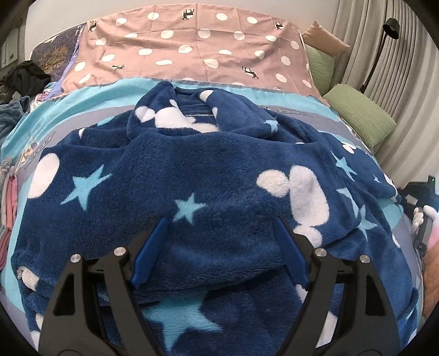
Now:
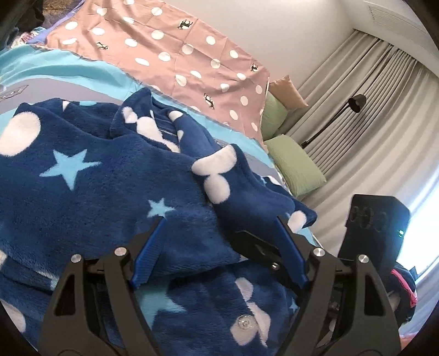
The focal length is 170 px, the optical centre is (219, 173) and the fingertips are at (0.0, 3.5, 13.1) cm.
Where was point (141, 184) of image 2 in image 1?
[163, 184]
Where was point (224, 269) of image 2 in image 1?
[279, 272]
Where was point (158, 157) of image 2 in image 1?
[180, 146]
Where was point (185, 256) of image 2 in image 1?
[214, 263]
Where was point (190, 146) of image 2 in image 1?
[227, 120]
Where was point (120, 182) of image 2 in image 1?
[134, 189]
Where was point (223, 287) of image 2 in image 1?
[275, 297]
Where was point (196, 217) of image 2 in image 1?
[232, 210]
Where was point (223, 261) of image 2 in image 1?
[271, 262]
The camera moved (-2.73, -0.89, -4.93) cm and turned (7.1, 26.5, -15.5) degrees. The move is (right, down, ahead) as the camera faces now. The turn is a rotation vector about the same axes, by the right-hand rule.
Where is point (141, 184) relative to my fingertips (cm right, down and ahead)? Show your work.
Match in image 1: (163, 184)
Lens distortion: small
With the camera's turn undone = (163, 184) rotated by (-7.1, -26.5, 15.5) degrees = (45, 179)
Parallax in x = 45 - 141 = -96 px
Pixels from centre = 45 - 219 = -174 px
Depth = (focal length × move right - pixels from centre × move ahead) / parallax = (170 × (-2.73) - (-174) × (-4.93)) / (-96) = (-464.1 - 857.82) / (-96) = -1321.92 / (-96) = 13.8 cm
Right of the camera ≈ -6.9 cm
Down from the camera ≈ 1.0 cm
Offset = (right, down, depth) - fingertips = (-6.9, 1.0, 13.8) - (0.0, 3.5, 13.1) = (-6.9, -2.5, 0.7) cm
If I closed now, would that point be between the fingertips? no
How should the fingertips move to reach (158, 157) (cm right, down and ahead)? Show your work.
Match in image 1: (180, 146)
Lens distortion: small
With the camera's turn undone = (180, 146) rotated by (-7.1, -26.5, 15.5) degrees = (91, 140)
Parallax in x = 91 - 158 = -67 px
Pixels from centre = 91 - 219 = -128 px
Depth = (focal length × move right - pixels from centre × move ahead) / parallax = (170 × (-2.73) - (-128) × (-4.93)) / (-67) = (-464.1 - 631.04) / (-67) = -1095.14 / (-67) = 16.3 cm
Right of the camera ≈ -6.2 cm
Down from the camera ≈ -1.7 cm
Offset = (right, down, depth) - fingertips = (-6.2, -1.7, 16.3) - (0.0, 3.5, 13.1) = (-6.2, -5.2, 3.2) cm
If I closed now, would that point be between the fingertips? no
